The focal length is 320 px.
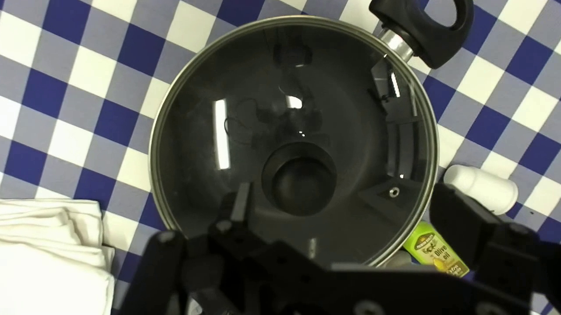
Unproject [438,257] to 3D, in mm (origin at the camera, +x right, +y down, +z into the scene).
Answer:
(194, 123, 397)

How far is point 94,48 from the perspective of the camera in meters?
0.350

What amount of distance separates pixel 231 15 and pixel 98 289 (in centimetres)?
34.5

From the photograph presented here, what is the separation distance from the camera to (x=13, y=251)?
0.364 metres

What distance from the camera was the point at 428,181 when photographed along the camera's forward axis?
28.4cm

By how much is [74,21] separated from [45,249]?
0.840 ft

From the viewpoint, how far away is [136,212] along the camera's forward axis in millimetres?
400

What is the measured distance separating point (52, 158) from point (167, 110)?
20.9 cm

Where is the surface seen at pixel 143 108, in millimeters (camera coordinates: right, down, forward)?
(-158, -57, 369)

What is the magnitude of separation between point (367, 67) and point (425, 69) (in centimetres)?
12.3

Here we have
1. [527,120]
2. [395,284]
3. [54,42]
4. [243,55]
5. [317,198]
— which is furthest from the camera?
[527,120]

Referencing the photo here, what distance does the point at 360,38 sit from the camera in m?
0.257

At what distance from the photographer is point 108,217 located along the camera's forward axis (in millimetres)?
399

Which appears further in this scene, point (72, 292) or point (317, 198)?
point (72, 292)

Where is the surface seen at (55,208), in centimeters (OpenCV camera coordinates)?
(-26.6, 6.0, 37.9)

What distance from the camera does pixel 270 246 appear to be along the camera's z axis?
98 millimetres

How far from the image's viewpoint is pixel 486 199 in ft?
1.238

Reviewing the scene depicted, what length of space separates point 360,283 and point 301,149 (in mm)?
158

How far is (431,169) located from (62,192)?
411 mm

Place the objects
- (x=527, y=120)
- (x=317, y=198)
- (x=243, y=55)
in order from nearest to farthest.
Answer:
1. (x=317, y=198)
2. (x=243, y=55)
3. (x=527, y=120)

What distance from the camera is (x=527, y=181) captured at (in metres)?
0.416

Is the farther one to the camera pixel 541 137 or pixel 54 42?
pixel 541 137

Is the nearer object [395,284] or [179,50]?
[395,284]
